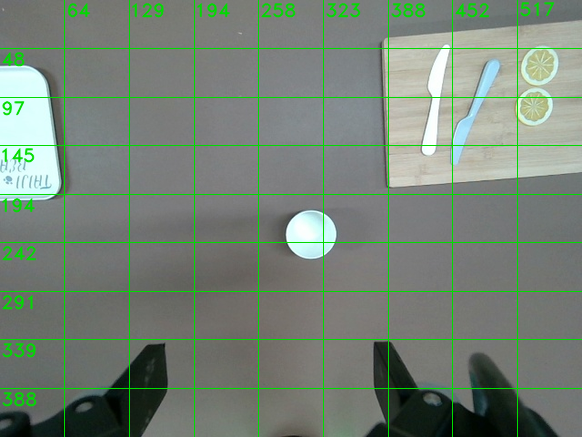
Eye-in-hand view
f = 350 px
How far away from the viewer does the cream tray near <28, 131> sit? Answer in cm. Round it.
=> Roughly 59 centimeters
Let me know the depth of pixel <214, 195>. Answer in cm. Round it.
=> Roughly 61 centimeters
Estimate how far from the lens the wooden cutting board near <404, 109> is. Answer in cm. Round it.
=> Roughly 58 centimeters
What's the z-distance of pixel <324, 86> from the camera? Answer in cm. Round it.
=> Roughly 58 centimeters
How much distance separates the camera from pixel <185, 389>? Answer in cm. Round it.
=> Roughly 67 centimeters
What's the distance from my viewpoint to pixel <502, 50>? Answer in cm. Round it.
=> Roughly 56 centimeters
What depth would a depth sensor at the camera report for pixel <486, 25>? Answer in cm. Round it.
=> Roughly 56 centimeters
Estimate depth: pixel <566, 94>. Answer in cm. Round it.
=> Roughly 57 centimeters
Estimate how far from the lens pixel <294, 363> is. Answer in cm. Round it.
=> Roughly 66 centimeters
